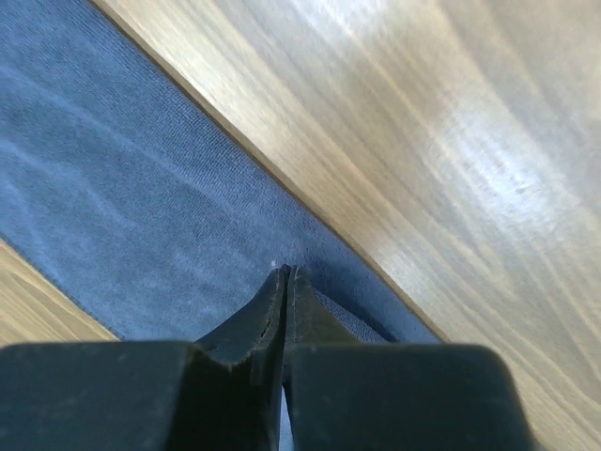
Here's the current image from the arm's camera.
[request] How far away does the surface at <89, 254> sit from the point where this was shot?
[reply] Approximately 20.0 cm.
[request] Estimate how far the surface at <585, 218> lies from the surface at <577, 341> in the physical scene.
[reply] About 5.8 cm, straight-line.
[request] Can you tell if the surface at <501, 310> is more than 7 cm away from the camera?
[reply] Yep.
